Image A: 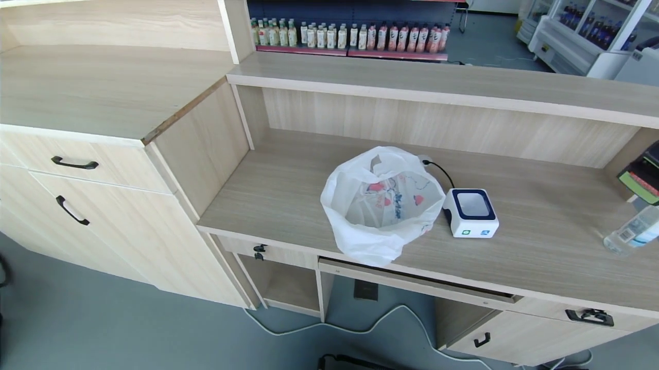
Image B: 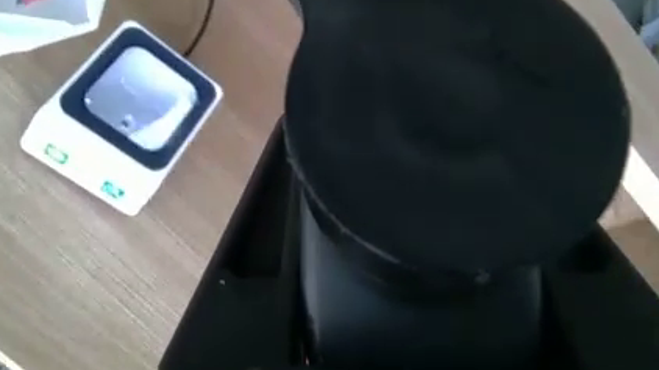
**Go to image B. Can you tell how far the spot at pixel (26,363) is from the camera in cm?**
34.1

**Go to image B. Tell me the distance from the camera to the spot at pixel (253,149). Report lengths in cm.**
49.7

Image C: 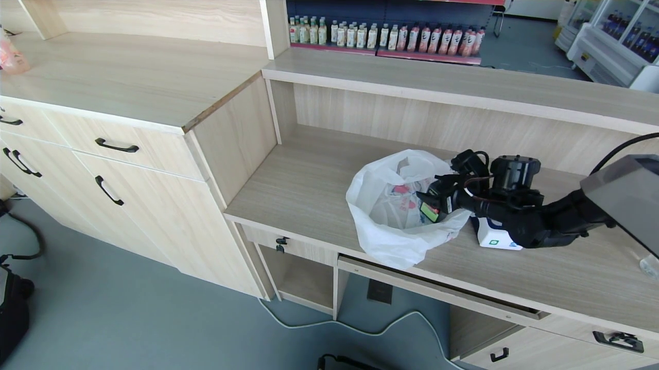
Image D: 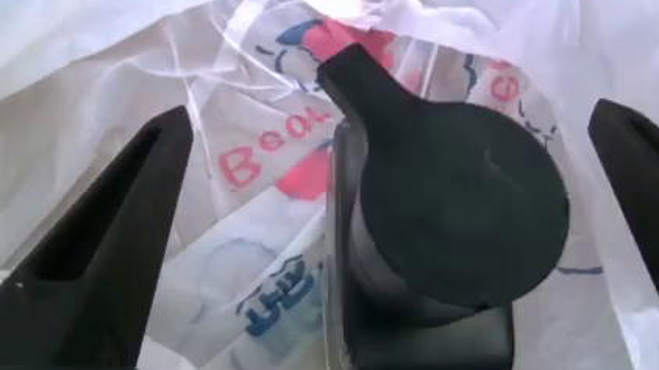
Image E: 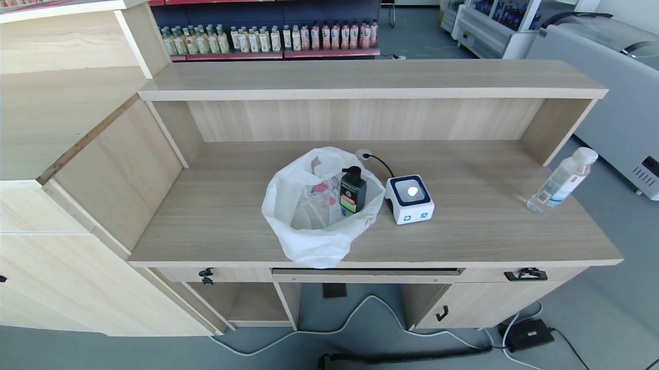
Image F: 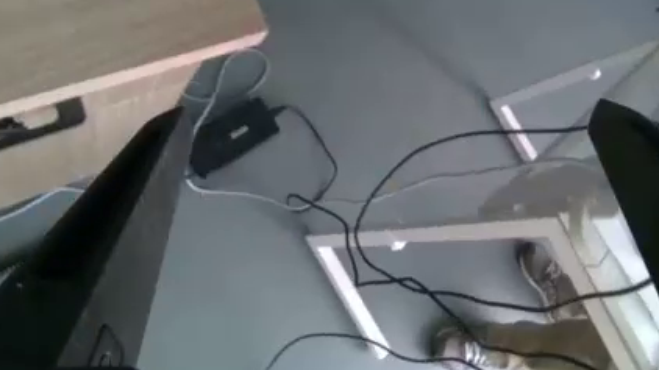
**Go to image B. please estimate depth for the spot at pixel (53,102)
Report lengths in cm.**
34.2

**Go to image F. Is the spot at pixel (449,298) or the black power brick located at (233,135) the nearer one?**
black power brick located at (233,135)

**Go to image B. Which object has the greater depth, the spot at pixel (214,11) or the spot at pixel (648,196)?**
spot at pixel (214,11)

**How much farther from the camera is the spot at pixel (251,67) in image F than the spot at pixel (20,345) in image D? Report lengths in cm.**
120.3

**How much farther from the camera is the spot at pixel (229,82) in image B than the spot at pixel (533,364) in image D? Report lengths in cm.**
35.0

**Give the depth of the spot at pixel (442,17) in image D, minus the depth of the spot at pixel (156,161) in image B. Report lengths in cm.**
-16.9

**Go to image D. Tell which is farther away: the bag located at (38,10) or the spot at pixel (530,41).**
bag located at (38,10)

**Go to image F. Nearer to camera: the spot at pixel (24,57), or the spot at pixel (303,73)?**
spot at pixel (24,57)

